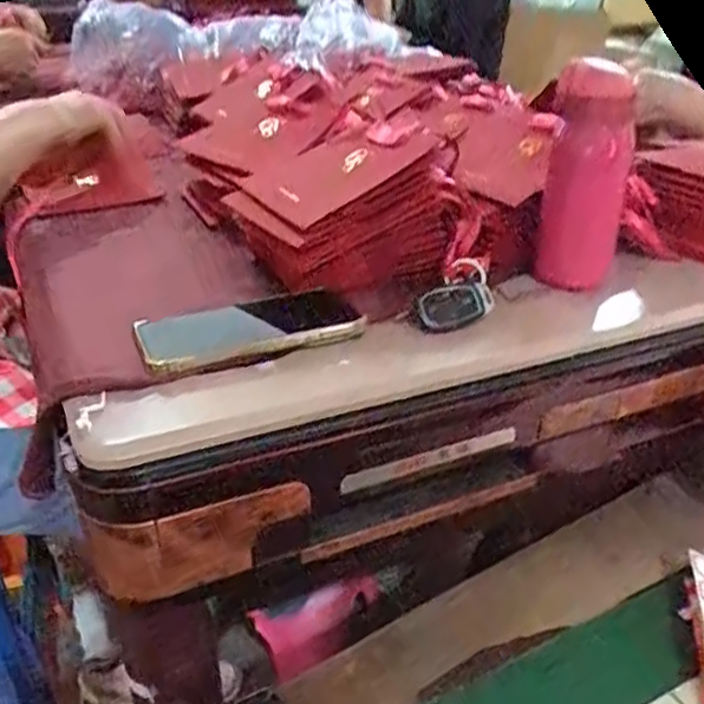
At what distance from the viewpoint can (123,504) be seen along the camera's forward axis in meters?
0.439

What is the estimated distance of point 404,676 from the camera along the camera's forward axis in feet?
1.934

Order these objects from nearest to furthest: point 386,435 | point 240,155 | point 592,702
point 386,435 < point 592,702 < point 240,155

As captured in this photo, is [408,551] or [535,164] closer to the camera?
[535,164]

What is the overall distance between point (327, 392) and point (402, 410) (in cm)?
5.4

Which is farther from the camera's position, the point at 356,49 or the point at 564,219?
the point at 356,49

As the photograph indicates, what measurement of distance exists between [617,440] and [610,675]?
7.46 inches

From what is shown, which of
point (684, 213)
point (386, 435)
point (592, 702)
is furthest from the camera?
point (684, 213)

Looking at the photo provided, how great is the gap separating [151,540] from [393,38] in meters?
0.997

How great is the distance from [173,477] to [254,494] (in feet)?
0.180

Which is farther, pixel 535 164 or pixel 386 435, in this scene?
pixel 535 164

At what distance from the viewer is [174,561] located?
1.529 ft

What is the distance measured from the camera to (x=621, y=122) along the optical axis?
22.03 inches

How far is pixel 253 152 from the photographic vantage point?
81.3cm

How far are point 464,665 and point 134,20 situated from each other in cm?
93.9

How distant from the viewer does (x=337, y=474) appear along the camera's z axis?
0.488 metres

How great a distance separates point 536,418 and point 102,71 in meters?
0.885

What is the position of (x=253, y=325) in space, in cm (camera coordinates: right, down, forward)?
(-8.1, -2.2, 59.1)

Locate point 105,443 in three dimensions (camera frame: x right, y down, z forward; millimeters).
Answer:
(-153, 57, 449)

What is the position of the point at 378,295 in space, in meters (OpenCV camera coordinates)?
(0.023, -0.049, 0.624)

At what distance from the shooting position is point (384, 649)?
61.5cm

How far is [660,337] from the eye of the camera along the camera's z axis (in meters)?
0.582

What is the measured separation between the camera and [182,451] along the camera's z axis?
17.57 inches
